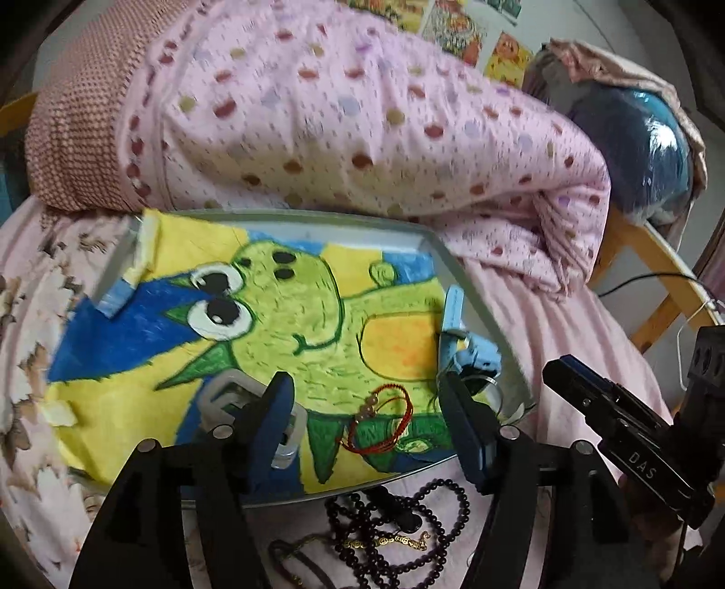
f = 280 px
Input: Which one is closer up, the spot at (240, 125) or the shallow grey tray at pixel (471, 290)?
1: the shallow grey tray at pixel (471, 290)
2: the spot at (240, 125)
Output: 2: the spot at (240, 125)
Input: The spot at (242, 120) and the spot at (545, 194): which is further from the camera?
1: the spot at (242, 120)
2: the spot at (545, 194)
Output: 2: the spot at (545, 194)
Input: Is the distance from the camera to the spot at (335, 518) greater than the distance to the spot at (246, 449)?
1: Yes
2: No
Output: 1: Yes
